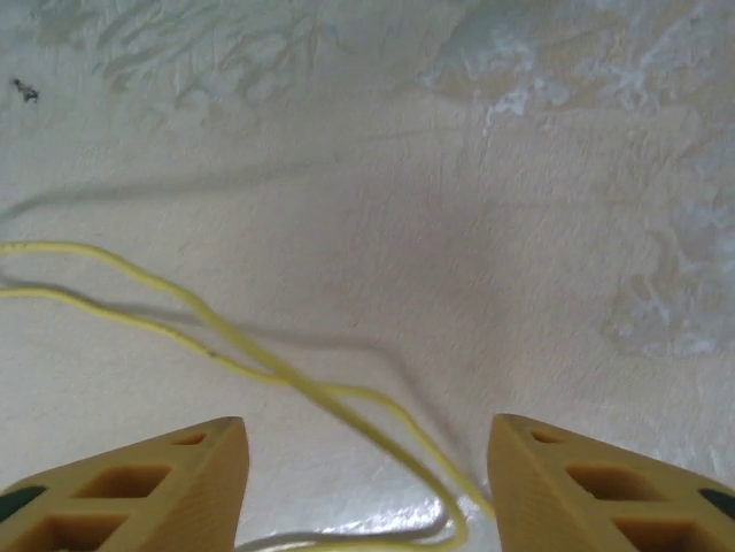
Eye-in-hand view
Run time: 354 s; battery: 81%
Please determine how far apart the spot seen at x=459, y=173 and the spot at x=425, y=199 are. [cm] 1.2cm.
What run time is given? 354 s
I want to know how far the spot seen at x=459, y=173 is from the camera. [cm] 12.6cm.
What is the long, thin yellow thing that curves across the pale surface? A yellow cord or wire
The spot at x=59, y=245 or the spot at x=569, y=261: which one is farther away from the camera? The spot at x=59, y=245.
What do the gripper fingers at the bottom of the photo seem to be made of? They seem to be made of plastic.
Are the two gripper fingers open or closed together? They are open, with a gap between them.
